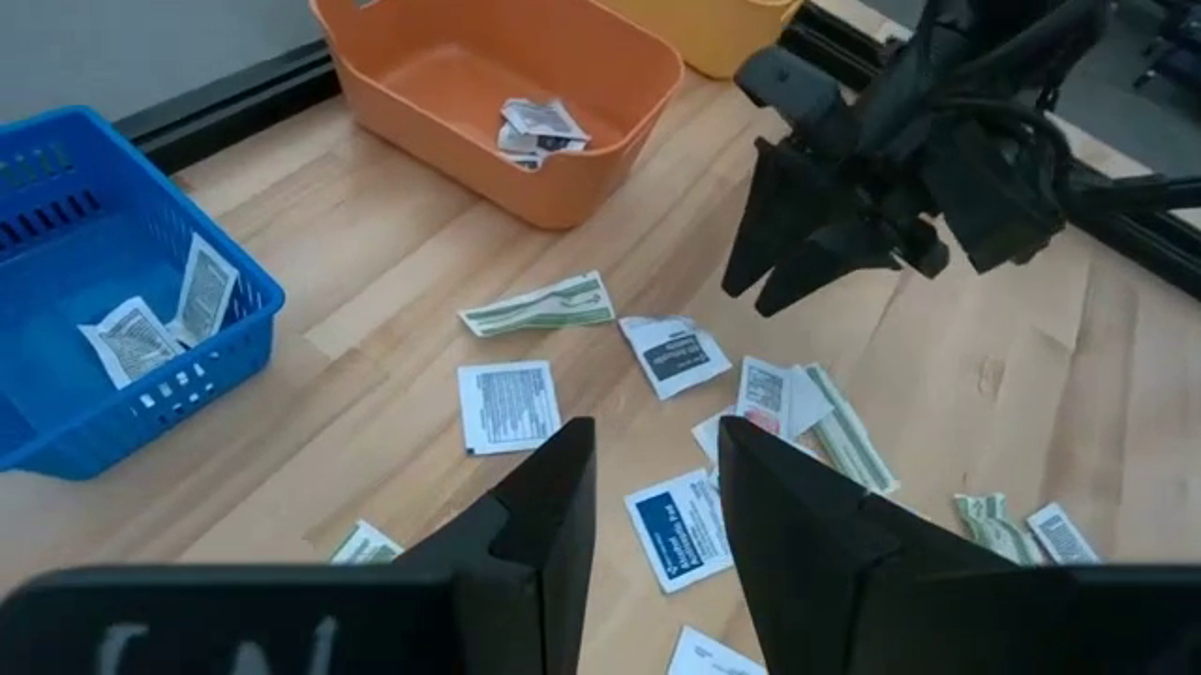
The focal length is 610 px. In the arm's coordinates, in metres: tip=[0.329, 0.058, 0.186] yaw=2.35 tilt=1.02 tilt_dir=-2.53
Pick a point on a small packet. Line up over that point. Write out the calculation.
Small packet: pixel (682, 359)
Going straight down, the gripper lands at: (512, 651)
Gap right in the image ≈ 0.082 m
Gap up in the image ≈ 0.156 m
Image right, in the arm's axes = (cos(yaw), sin(yaw)) = (cos(2.35), sin(2.35)) = (-0.703, 0.711)
Image up, in the arm's axes = (-sin(yaw), cos(yaw)) = (-0.711, -0.703)
Move = gap right * image right + gap up * image up = 0.082 * (-0.703, 0.711) + 0.156 * (-0.711, -0.703) = (-0.169, -0.051) m
Goal = tip + move = (0.329, 0.058) + (-0.169, -0.051) = (0.160, 0.007) m
Distance to move = sqrt((-0.169)^2 + (-0.051)^2) = 0.177 m
Lined up before moving (within 0.02 m)? 0.177 >= 0.02, so no
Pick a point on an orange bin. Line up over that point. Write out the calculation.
Orange bin: pixel (436, 57)
Going straight down, the gripper lands at: (512, 651)
Gap right in the image ≈ -0.096 m
Gap up in the image ≈ 0.385 m
Image right, in the arm's axes = (cos(yaw), sin(yaw)) = (cos(2.35), sin(2.35)) = (-0.703, 0.711)
Image up, in the arm's axes = (-sin(yaw), cos(yaw)) = (-0.711, -0.703)
Move = gap right * image right + gap up * image up = -0.096 * (-0.703, 0.711) + 0.385 * (-0.711, -0.703) = (-0.206, -0.339) m
Goal = tip + move = (0.329, 0.058) + (-0.206, -0.339) = (0.123, -0.281) m
Distance to move = sqrt((-0.206)^2 + (-0.339)^2) = 0.397 m
Lined up before moving (within 0.02 m)? 0.397 >= 0.02, so no
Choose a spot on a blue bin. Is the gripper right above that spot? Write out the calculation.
Blue bin: pixel (98, 218)
Going straight down, the gripper lands at: (512, 651)
Gap right in the image ≈ -0.233 m
Gap up in the image ≈ 0.187 m
Image right, in the arm's axes = (cos(yaw), sin(yaw)) = (cos(2.35), sin(2.35)) = (-0.703, 0.711)
Image up, in the arm's axes = (-sin(yaw), cos(yaw)) = (-0.711, -0.703)
Move = gap right * image right + gap up * image up = -0.233 * (-0.703, 0.711) + 0.187 * (-0.711, -0.703) = (0.031, -0.297) m
Goal = tip + move = (0.329, 0.058) + (0.031, -0.297) = (0.360, -0.239) m
Distance to move = sqrt(0.031^2 + (-0.297)^2) = 0.299 m
Lined up (within 0.02 m)? 0.299 >= 0.02, so no
